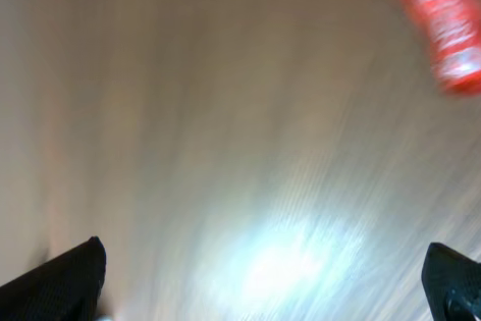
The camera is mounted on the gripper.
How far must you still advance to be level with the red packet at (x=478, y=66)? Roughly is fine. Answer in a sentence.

The forward distance from the fingertips along the approach axis to the red packet is 12 cm.

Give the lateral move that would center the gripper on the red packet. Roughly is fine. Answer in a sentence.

Centering the tool tip on the red packet calls for a sideways translation of 12 cm right.

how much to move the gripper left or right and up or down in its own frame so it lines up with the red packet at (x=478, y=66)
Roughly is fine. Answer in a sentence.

The in-plane displacement from the gripper axis to the red packet at (x=478, y=66) amounts to 12 cm right and 3 cm up.

